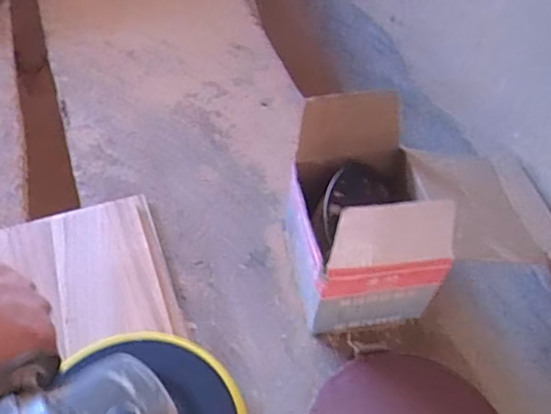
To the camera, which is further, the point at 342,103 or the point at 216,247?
the point at 216,247

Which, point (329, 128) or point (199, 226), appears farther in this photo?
point (199, 226)

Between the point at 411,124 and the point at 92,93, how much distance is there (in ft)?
1.397

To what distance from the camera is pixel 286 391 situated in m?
0.465

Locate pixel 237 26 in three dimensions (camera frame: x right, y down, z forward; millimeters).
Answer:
(-59, -283, 832)

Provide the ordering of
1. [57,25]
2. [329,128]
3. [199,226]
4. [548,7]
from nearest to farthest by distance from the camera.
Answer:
[548,7]
[329,128]
[199,226]
[57,25]

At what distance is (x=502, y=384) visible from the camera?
25.13 inches

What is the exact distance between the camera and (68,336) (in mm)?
467

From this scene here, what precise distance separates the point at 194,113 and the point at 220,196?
14.7 cm

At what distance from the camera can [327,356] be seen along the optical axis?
0.486 m

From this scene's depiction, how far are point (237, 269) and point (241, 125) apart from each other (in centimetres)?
21.3

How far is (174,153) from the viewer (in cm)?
63.8

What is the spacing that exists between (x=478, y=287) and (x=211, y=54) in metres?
0.480

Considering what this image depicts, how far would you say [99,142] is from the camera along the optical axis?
645 mm

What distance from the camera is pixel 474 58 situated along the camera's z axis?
582 mm

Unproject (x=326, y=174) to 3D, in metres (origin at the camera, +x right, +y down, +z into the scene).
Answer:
(0.047, -0.031, 0.500)

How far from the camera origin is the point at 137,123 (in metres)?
0.668

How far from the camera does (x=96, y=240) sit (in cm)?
53.3

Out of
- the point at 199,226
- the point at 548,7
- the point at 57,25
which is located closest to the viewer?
the point at 548,7

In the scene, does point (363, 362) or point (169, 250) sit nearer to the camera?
point (363, 362)

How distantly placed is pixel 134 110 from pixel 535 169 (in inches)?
18.63

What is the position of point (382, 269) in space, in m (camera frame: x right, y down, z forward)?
(0.084, 0.049, 0.421)

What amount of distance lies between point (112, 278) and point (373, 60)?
0.519 metres
